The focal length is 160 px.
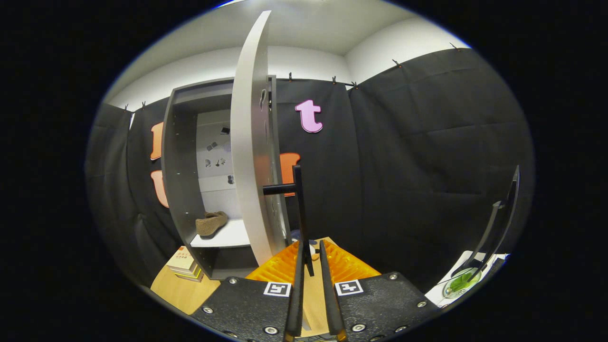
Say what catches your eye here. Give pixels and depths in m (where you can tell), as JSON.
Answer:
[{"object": "grey shoe cabinet", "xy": [180, 156], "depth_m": 0.422}, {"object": "black curved stand", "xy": [498, 223]}, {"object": "wooden table", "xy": [183, 290]}, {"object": "tan shoe", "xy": [211, 223], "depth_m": 0.440}, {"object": "white shelf", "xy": [228, 237], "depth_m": 0.444}]

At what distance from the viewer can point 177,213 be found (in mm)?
349

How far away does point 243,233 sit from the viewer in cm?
47.7

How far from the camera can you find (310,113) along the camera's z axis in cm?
92.9

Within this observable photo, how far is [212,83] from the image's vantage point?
0.360 m

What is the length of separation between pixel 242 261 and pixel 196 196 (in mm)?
378

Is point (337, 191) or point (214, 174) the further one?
point (337, 191)

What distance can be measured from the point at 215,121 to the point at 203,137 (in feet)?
0.358

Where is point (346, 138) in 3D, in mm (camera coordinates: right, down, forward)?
(268, -301, 1016)

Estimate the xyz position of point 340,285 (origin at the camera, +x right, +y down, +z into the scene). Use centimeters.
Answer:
(1.7, 6.6, 6.2)

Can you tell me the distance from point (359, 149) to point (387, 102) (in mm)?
446

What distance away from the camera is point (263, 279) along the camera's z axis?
7.5cm

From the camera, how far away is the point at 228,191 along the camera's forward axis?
2.150 ft

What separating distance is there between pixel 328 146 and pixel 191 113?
0.814 metres

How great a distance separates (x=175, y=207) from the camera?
34.5 centimetres

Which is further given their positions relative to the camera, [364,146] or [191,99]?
[364,146]

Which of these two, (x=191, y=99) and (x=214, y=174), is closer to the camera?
(x=191, y=99)

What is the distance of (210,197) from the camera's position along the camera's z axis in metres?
0.621
